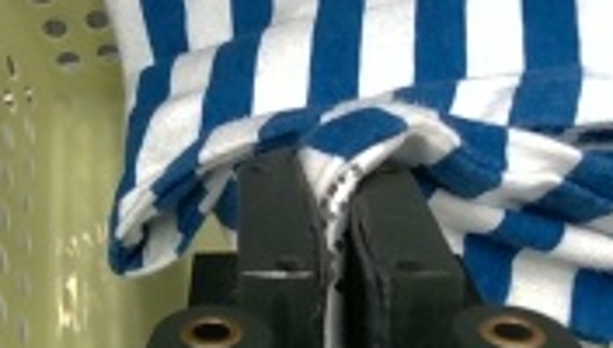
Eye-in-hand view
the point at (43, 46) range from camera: 26 centimetres
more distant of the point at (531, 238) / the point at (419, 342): the point at (531, 238)
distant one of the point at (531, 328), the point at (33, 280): the point at (33, 280)
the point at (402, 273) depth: 8 centimetres
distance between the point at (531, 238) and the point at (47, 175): 19 centimetres
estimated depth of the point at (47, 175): 26 centimetres
